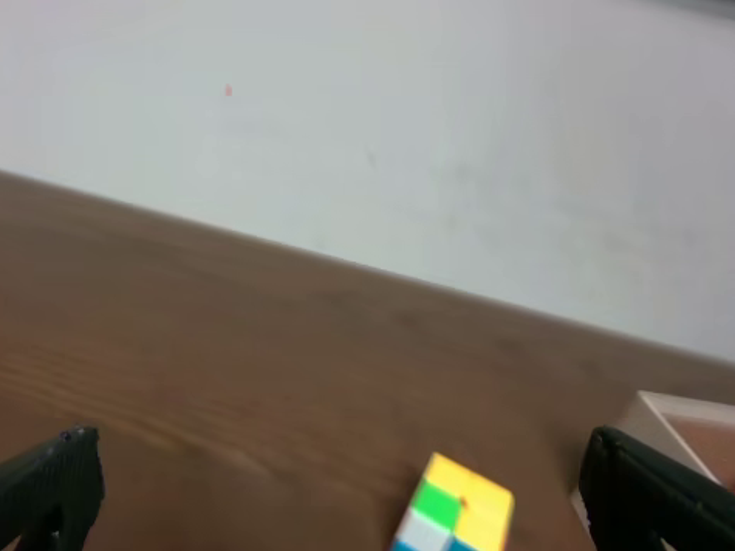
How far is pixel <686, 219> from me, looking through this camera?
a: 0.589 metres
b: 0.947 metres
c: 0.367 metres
a
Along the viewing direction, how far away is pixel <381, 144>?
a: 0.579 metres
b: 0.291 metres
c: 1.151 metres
a
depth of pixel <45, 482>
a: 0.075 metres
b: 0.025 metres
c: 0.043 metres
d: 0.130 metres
a
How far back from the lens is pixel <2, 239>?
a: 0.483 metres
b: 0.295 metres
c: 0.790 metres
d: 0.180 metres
a
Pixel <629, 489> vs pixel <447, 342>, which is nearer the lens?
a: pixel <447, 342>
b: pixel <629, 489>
b
